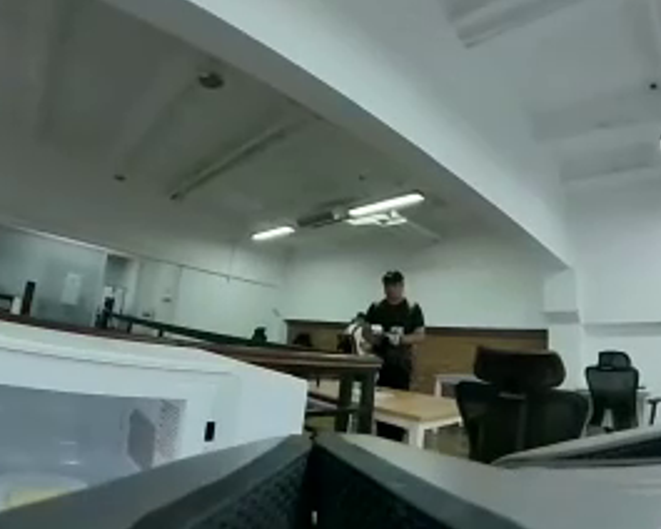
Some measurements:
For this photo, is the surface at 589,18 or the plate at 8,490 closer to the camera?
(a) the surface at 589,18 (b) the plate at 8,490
(b)

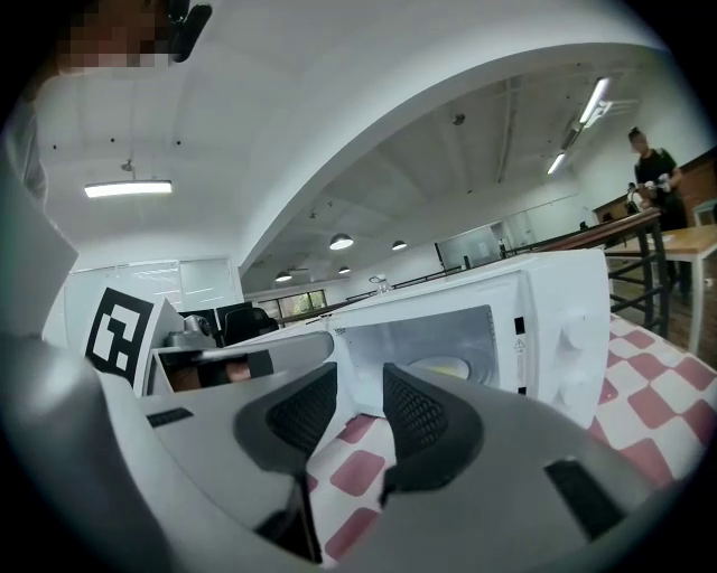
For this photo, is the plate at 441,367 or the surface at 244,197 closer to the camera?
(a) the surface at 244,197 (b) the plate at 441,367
(b)

